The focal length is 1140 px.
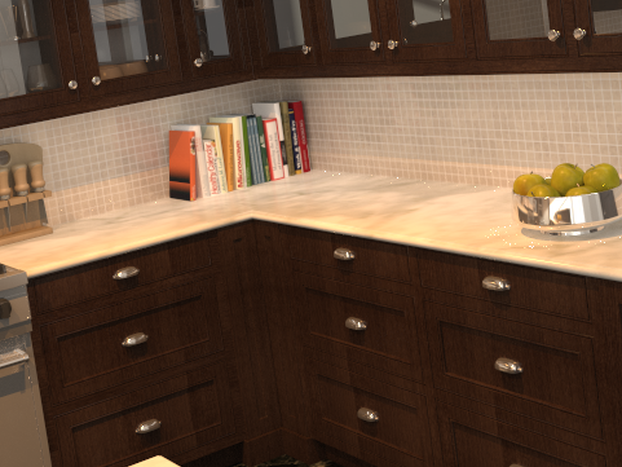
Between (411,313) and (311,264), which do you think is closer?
(411,313)

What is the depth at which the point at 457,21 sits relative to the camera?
3.51m

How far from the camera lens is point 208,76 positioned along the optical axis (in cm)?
432

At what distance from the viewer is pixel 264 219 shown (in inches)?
159

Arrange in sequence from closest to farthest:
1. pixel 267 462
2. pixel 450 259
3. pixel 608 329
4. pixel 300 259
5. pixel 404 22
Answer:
1. pixel 608 329
2. pixel 450 259
3. pixel 404 22
4. pixel 300 259
5. pixel 267 462

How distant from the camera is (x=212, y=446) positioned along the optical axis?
13.6ft

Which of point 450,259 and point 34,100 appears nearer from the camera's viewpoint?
point 450,259

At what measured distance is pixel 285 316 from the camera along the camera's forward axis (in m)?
4.11

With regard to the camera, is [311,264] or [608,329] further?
[311,264]

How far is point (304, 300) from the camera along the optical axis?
13.1ft

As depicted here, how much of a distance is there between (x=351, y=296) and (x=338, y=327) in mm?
163

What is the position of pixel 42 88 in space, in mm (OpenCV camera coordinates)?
(-945, -506, 3930)

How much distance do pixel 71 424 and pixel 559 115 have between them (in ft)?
6.13

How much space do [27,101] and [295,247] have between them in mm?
1061

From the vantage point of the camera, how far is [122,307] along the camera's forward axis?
12.7ft

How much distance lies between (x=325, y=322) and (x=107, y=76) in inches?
46.1

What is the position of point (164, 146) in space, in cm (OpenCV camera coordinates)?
(-59, -35, 458)

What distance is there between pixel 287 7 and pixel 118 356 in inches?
55.6

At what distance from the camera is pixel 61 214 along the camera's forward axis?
4340 mm

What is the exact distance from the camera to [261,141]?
4.63 meters

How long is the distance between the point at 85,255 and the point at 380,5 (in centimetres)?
128

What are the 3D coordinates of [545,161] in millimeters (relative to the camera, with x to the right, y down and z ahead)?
(753, -238, 3777)

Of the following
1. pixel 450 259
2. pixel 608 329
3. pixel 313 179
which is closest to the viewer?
pixel 608 329
